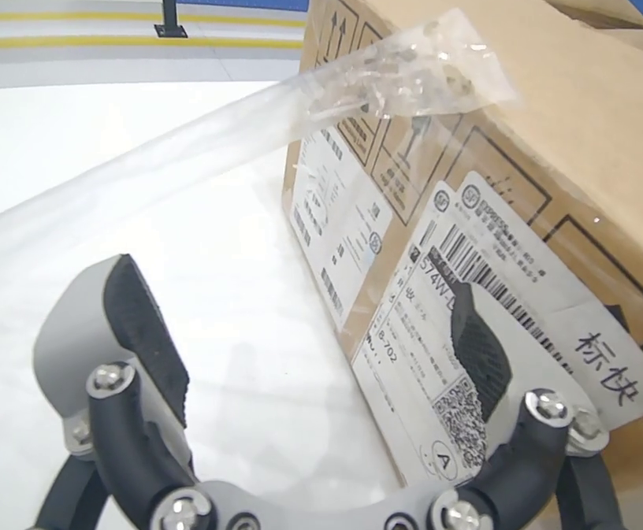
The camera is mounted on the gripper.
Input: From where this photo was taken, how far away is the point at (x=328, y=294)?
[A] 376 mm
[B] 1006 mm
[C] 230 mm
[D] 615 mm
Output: C
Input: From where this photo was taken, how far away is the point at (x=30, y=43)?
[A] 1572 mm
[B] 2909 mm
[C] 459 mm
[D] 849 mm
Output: A
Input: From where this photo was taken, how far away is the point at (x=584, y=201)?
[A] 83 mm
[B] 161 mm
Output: A
